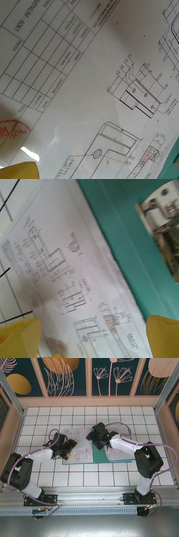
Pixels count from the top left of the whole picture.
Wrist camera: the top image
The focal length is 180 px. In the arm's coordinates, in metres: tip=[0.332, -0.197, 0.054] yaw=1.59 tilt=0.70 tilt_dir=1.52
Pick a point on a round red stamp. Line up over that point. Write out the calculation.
Round red stamp: at (0, 131)
Where the gripper would land: (74, 131)
Offset right in the image ~ -0.040 m
Offset up in the image ~ 0.019 m
Image right, in the arm's axes = (cos(yaw), sin(yaw)) = (cos(1.59), sin(1.59)) = (-0.019, 1.000)
Image up, in the arm's axes = (-sin(yaw), cos(yaw)) = (-1.000, -0.019)
Move = offset right * image right + offset up * image up = -0.040 * (-0.019, 1.000) + 0.019 * (-1.000, -0.019) = (-0.018, -0.040) m
New position = tip + move = (0.332, -0.197) + (-0.018, -0.040) = (0.314, -0.237) m
Length of the move = sqrt((-0.018)**2 + (-0.040)**2) = 0.044 m
Lined up to begin with (within 0.02 m)? 0.044 >= 0.02, so no
